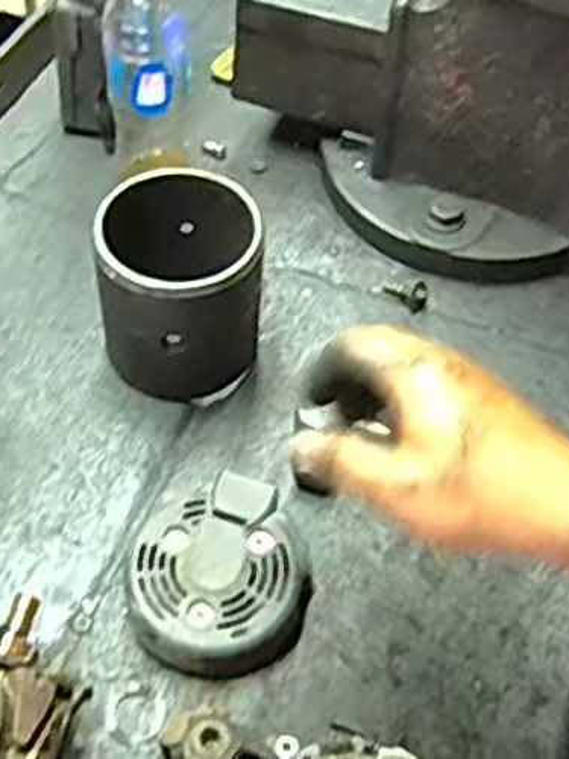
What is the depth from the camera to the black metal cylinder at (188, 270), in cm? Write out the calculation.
Edge pixels: (181, 168), (181, 403)
Actual span across the view ≈ 16.2 cm
Span in pixels = 403 - 168 = 235 px
Focal length ≈ 970 px
Depth = focal length · actual span / span in pixels = 970 · 16.2 / 235 = 66.9 cm
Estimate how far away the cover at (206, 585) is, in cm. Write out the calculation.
Edge pixels: (226, 470), (225, 677)
Actual span across the view ≈ 12.5 cm
Span in pixels = √((226 - 225)² + (677 - 470)²) = 207 px
Depth = focal length · actual span / span in pixels = 970 · 12.5 / 207 = 58.6 cm
